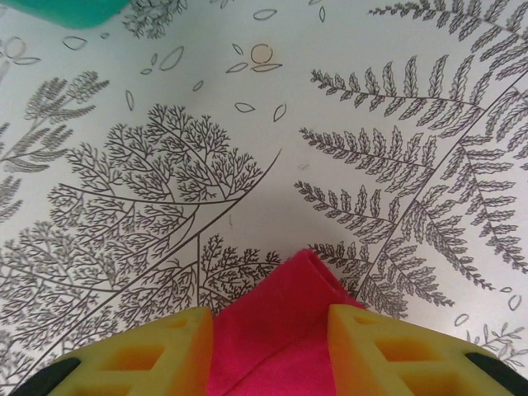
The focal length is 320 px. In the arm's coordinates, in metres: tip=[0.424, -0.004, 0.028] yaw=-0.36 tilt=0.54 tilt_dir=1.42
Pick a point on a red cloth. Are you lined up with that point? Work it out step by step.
Red cloth: pixel (270, 351)
Going straight down, the gripper lands at: (272, 315)
Gap right in the picture ≈ -0.001 m
Gap up in the picture ≈ -0.011 m
Picture right, in the arm's axes = (cos(yaw), sin(yaw)) = (cos(-0.36), sin(-0.36)) = (0.936, -0.352)
Picture up, in the arm's axes = (-sin(yaw), cos(yaw)) = (0.352, 0.936)
Move = gap right × picture right + gap up × picture up = -0.001 × (0.936, -0.352) + (-0.011) × (0.352, 0.936) = (-0.005, -0.010) m
Target = tip + move = (0.424, -0.004) + (-0.005, -0.010) = (0.419, -0.014) m
Length of the move = √((-0.005)² + (-0.010)²) = 0.011 m
Lined up (within 0.02 m)? 0.011 < 0.02, so yes
